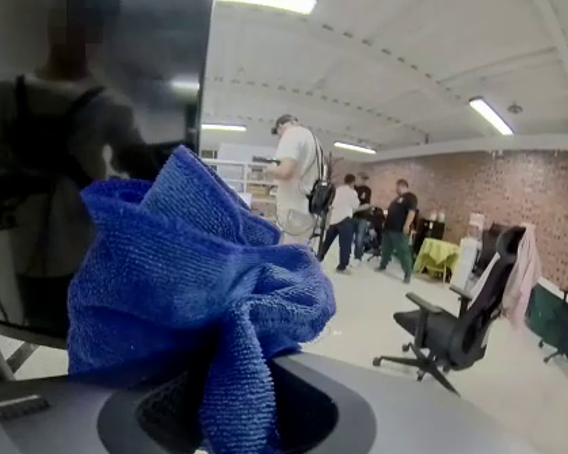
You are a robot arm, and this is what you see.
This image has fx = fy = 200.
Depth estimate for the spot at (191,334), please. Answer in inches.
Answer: I'd estimate 3 in.
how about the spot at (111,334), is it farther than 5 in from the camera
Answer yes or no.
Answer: no
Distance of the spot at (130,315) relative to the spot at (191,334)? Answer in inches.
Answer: Close to 1 in.
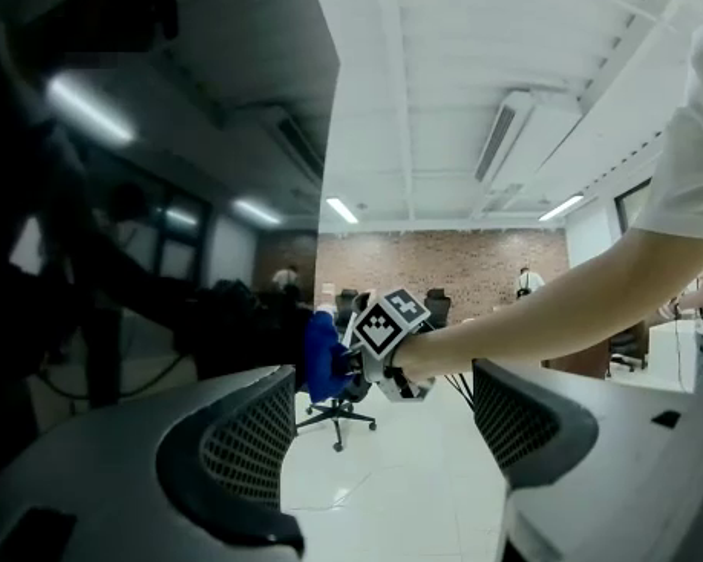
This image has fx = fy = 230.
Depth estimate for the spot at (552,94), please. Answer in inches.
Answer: I'd estimate 45 in.
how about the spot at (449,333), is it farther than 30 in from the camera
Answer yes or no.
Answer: no
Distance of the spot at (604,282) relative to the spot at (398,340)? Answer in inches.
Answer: Close to 11 in.
